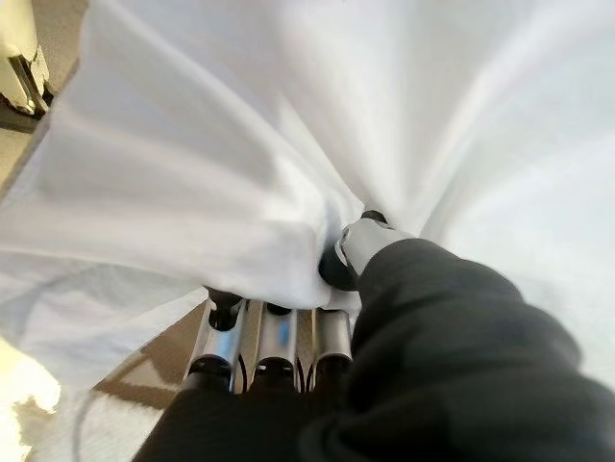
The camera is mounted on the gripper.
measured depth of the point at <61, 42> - 44 centimeters
